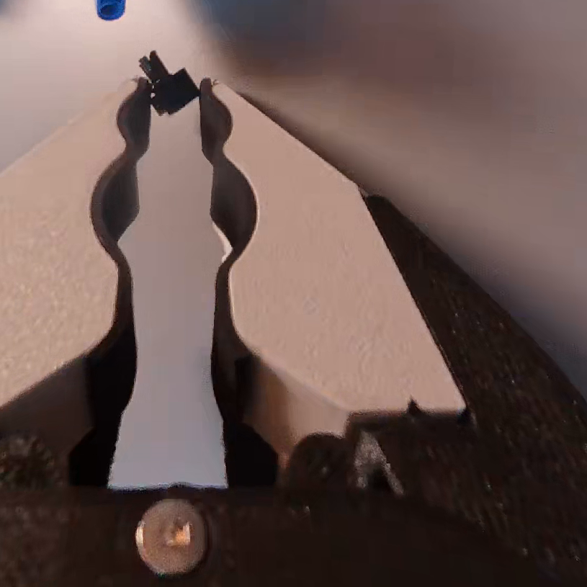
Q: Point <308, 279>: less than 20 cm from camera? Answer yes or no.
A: Yes.
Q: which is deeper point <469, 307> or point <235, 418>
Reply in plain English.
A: That would be point <235, 418>.
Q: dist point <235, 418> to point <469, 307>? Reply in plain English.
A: Roughly 8.3 cm in a straight line.
